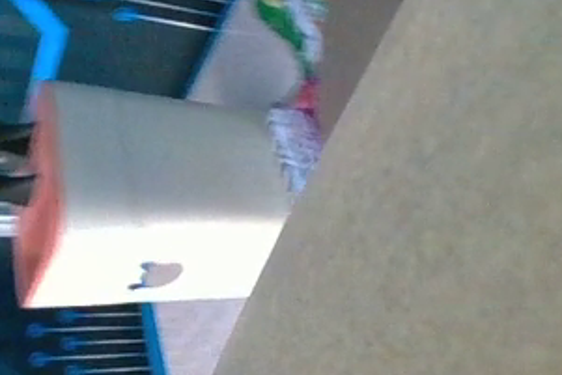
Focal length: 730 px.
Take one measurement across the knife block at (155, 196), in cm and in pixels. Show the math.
Real size ≈ 14.8 cm
Edge pixels: (140, 301), (170, 100)
Apparent size = sqrt((170 - 140)^2 + (301 - 100)^2) = 203 px
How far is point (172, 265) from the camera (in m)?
0.513
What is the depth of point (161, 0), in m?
0.706
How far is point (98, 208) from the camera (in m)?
0.456
